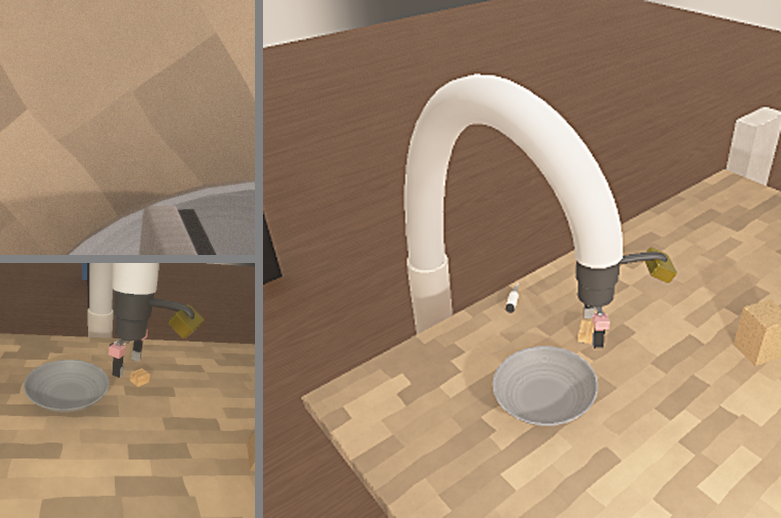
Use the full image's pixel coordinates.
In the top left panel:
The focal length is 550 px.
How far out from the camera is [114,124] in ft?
0.725

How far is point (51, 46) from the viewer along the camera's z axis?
0.659 ft

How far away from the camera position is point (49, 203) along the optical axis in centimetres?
23.3

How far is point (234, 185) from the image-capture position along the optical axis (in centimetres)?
19.8
